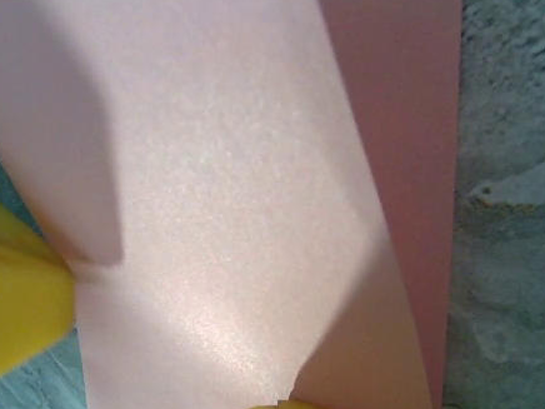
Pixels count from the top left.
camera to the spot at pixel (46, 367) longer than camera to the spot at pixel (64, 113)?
yes
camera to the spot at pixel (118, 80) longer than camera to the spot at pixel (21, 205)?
no
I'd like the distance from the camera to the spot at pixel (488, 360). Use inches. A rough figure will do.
approximately 3 in
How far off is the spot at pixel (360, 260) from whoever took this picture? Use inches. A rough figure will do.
approximately 3 in
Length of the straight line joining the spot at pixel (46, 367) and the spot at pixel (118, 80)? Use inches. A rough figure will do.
approximately 4 in
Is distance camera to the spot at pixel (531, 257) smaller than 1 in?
no
